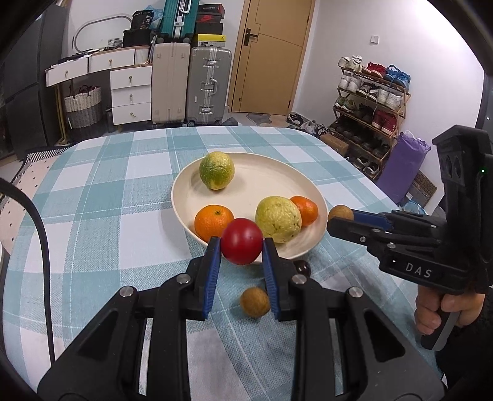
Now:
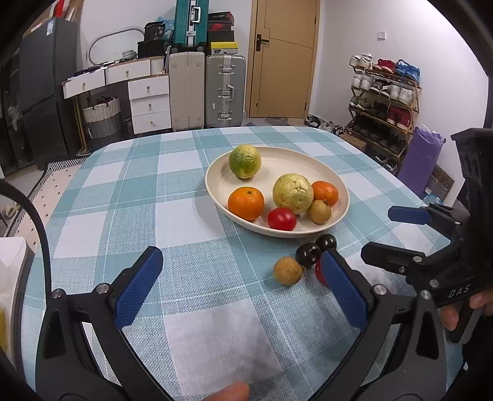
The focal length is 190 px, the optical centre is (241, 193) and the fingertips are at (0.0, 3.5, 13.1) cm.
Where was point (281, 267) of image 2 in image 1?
[248, 299]
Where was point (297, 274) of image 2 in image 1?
[265, 308]
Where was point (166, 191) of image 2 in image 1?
[132, 201]
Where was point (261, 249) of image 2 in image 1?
[229, 274]
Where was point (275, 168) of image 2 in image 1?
[250, 177]
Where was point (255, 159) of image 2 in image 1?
[227, 169]
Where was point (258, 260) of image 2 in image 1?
[225, 286]
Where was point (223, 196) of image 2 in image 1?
[190, 212]
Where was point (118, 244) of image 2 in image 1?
[82, 261]
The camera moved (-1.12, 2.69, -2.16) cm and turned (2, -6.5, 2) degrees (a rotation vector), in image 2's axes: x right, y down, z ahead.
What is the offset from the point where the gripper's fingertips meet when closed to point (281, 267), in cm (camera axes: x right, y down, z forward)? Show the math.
In image 1: (248, 299)
Lens distortion: too large to triangulate
Estimated depth ≈ 15.7 cm
Right of the camera ≈ 3.6 cm
Down from the camera ≈ 6.6 cm
From the fingertips = (right, down, depth) − fingertips = (3.6, 6.6, 15.7) − (0.0, 3.5, 13.1) = (3.6, 3.1, 2.6) cm
Is that point where the fingertips would close? no
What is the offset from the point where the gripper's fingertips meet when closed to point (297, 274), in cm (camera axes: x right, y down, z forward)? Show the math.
In image 1: (265, 308)
Lens distortion: too large to triangulate
Estimated depth ≈ 15.1 cm
Right of the camera ≈ 5.0 cm
Down from the camera ≈ 7.2 cm
From the fingertips = (right, down, depth) − fingertips = (5.0, 7.2, 15.1) − (0.0, 3.5, 13.1) = (5.0, 3.7, 2.0) cm
Is that point where the fingertips would close? no
